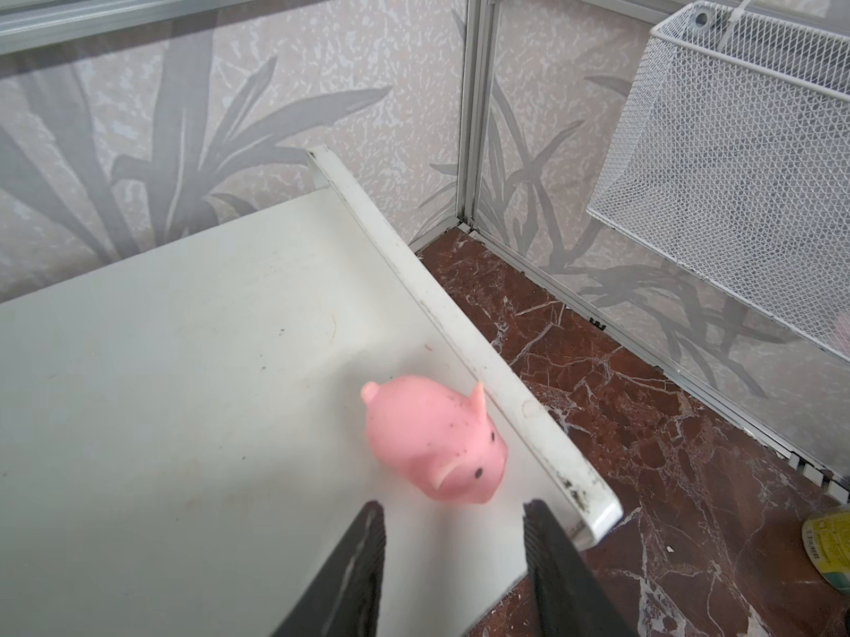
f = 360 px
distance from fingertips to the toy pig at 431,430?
Roughly 2.3 cm.
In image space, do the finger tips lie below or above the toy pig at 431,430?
Below.
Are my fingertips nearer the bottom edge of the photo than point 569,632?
No.
